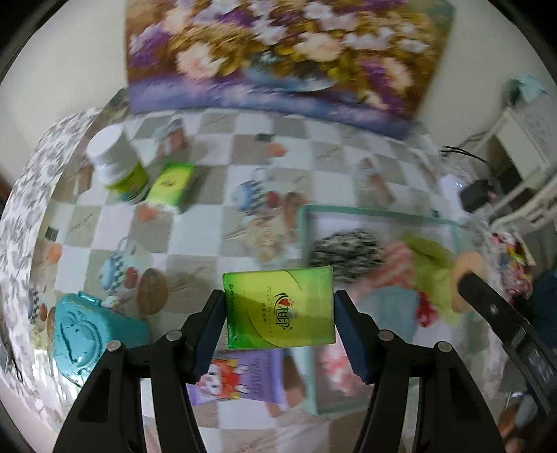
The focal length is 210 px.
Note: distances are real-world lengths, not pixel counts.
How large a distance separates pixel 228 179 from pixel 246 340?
218 millimetres

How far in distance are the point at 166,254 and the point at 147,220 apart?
5.5 centimetres

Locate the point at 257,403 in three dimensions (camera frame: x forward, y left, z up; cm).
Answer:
(17.8, 2.1, -17.4)

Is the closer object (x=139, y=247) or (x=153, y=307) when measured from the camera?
(x=153, y=307)

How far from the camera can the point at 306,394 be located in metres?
0.19

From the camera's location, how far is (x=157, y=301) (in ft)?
0.67

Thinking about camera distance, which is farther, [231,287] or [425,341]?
[425,341]

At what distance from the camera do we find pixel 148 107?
304mm

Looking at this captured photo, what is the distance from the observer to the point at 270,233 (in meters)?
0.26

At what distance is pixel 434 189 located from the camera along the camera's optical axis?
0.35 m

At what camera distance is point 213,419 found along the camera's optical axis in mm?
161

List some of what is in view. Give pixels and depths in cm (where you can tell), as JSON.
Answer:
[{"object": "teal-rimmed tray", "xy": [306, 251]}, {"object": "purple pack", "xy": [240, 376], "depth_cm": 17.2}, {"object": "white-capped green jar", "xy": [118, 171], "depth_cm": 17.9}, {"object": "green tissue pack", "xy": [280, 308], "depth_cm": 11.4}, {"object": "flower painting", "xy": [278, 52]}, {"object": "teal case", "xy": [87, 338]}]

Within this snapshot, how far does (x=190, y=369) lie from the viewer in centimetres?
6.2

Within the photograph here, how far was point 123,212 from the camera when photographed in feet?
0.76

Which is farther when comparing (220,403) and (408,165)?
(408,165)

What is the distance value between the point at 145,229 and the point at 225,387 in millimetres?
203

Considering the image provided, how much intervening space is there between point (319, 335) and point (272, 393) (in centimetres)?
11.9

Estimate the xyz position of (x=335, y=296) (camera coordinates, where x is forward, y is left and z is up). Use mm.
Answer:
(113, -32, -32)
